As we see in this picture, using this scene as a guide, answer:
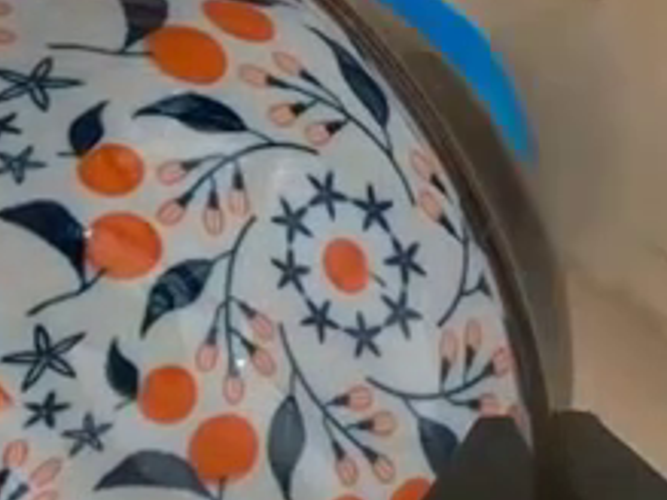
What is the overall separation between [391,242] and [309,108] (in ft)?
0.081

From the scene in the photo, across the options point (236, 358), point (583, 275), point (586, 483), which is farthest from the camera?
point (583, 275)

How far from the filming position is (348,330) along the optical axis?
0.533 feet

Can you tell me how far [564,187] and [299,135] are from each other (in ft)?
0.637

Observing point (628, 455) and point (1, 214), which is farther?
point (1, 214)

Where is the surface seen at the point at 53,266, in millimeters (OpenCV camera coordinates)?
(-47, 3, 172)

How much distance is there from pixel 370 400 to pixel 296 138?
44 mm

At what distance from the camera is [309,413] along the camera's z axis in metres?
0.167

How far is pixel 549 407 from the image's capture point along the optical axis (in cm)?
10.0

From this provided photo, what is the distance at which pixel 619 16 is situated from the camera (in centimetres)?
32.3

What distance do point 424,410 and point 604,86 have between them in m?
0.207

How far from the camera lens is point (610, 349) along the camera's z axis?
1.071ft

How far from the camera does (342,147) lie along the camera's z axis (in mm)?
156

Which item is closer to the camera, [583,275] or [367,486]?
[367,486]

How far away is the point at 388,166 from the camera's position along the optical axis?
0.494ft

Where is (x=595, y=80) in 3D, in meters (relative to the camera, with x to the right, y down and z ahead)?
(0.089, -0.057, 0.328)

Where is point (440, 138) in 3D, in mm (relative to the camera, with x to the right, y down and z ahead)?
(12, -12, 107)

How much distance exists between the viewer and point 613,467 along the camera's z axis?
0.283ft

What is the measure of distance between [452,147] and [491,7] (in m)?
0.254

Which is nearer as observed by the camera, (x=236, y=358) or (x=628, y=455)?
(x=628, y=455)

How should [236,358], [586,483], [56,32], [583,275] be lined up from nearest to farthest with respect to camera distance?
[586,483] < [56,32] < [236,358] < [583,275]

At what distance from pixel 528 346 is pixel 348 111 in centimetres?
6.1

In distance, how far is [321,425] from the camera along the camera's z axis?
0.166 meters
